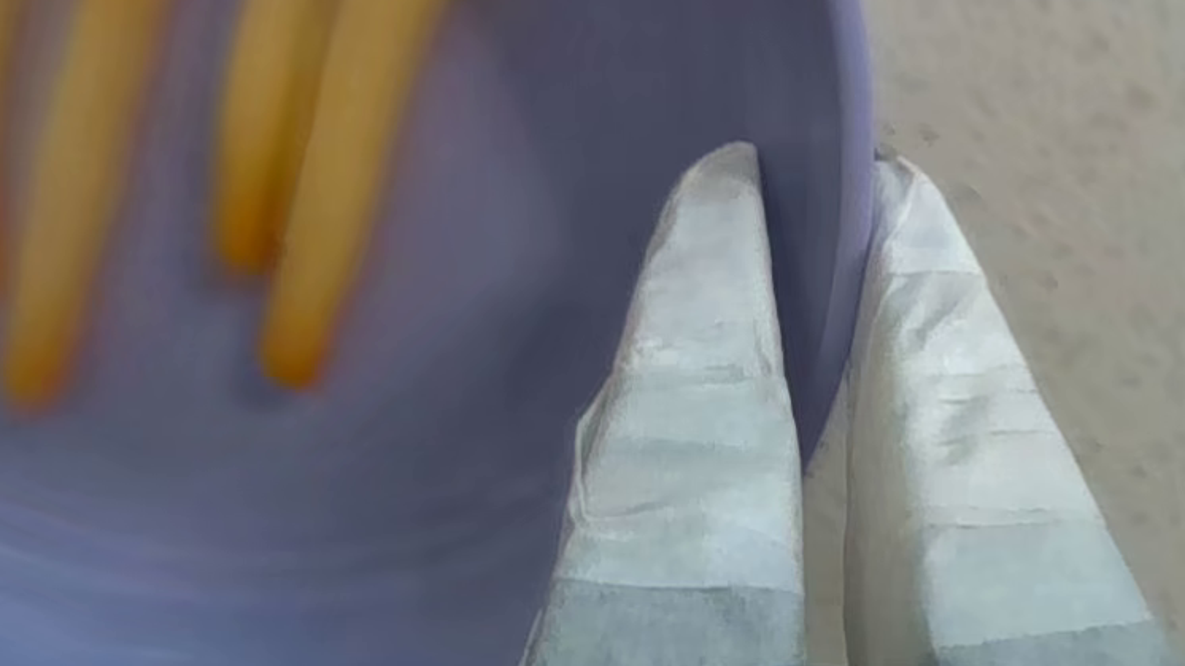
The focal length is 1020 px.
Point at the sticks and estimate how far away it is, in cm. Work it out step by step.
Pixel: (369, 32)
Edge pixels: (329, 34), (424, 61)
Size in the image = sqrt((424 - 329)^2 + (61 - 34)^2) = 99 px
Real size: about 1.3 cm
Depth = focal length * real size / size in the image = 1020 * 1.3 / 99 = 13.4 cm
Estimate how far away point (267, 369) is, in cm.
16.1
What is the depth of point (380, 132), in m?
0.140
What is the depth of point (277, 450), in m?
0.169
